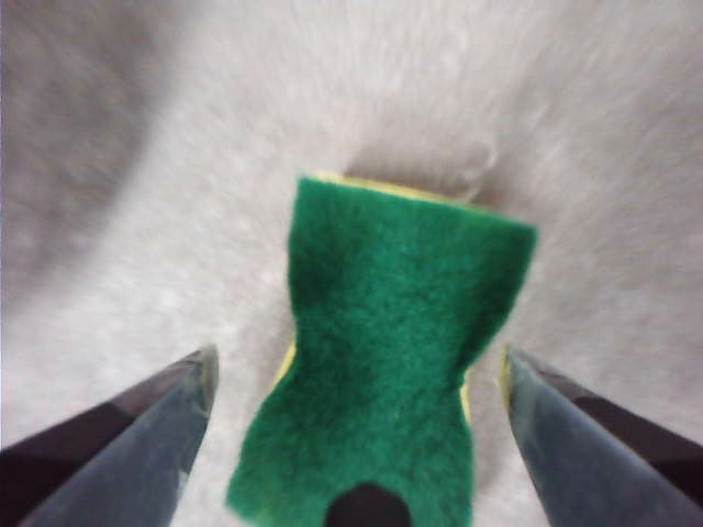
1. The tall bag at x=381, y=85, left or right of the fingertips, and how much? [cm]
I don't see a tall bag.
